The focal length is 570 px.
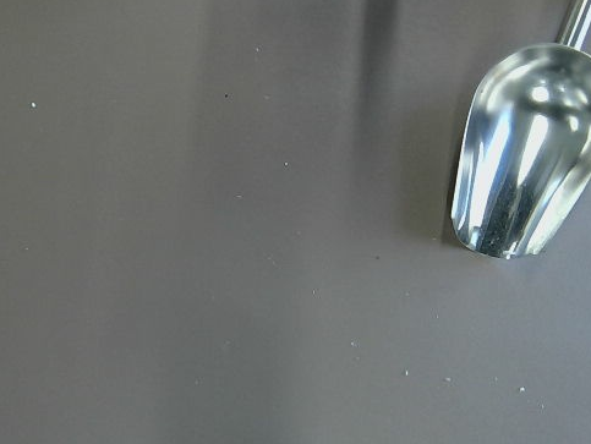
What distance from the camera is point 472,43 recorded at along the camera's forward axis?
41.2cm

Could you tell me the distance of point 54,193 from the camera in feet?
1.354

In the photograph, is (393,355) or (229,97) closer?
(393,355)

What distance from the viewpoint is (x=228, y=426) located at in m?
0.389

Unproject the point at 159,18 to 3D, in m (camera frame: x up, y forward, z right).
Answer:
(0.152, 0.425, -0.102)

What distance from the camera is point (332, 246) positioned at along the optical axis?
401mm

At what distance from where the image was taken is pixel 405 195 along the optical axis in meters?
0.403

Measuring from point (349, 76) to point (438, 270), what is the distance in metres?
0.154

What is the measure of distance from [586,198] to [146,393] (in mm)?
337

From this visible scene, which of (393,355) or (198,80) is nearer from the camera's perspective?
(393,355)

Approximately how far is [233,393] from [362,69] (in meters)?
0.250

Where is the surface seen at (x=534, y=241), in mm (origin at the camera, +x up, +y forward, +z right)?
(-13, 381, 160)

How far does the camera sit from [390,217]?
15.80 inches

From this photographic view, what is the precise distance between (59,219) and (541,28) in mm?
375

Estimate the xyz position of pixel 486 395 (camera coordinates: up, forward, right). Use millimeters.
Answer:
(-119, 385, 130)

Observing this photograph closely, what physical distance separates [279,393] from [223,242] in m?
0.112

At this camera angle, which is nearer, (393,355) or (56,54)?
(393,355)

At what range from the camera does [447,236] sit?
398 millimetres

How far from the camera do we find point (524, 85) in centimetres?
36.2

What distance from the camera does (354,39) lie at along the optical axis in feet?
1.368

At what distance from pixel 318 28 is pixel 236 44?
6.2 cm
